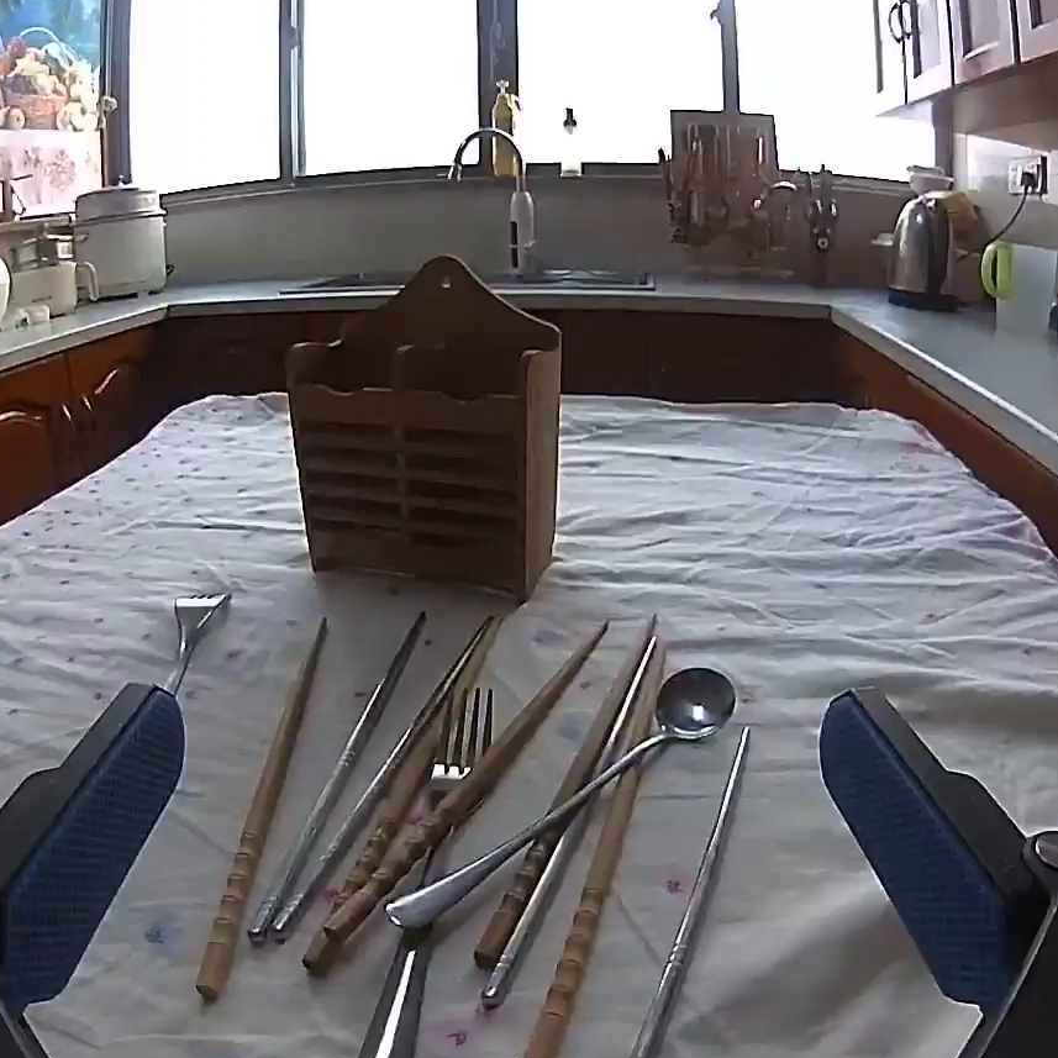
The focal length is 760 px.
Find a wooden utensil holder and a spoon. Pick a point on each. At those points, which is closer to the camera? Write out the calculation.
Wooden utensil holder: pixel (425, 420), depth ~ 41.0 cm
Spoon: pixel (693, 704), depth ~ 30.4 cm
Depths: 30.4 < 41.0
Closer: spoon
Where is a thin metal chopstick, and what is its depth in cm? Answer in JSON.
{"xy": [377, 704], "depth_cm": 33.0}
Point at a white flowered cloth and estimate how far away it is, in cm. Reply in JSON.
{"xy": [816, 554], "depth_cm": 46.1}
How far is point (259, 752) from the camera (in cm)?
29.9
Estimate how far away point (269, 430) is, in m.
0.748
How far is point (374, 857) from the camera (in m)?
0.240
